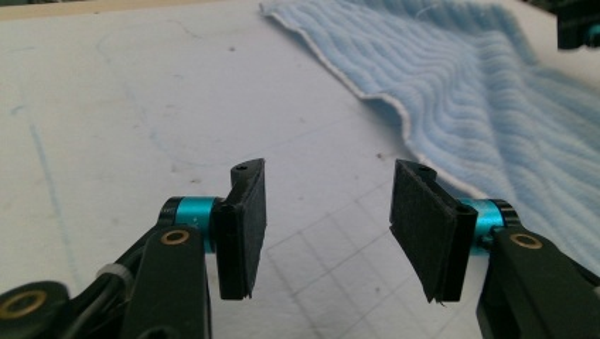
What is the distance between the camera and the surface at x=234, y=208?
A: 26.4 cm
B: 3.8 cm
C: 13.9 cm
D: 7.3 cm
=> D
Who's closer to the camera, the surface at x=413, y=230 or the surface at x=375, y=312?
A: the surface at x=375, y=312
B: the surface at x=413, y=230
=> B
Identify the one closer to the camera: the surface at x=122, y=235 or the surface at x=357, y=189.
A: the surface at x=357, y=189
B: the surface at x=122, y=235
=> B
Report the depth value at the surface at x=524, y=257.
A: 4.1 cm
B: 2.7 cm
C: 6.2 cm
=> C
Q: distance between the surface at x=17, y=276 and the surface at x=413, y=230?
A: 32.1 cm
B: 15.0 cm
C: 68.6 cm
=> B
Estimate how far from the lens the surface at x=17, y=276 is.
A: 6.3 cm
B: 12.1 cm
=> B
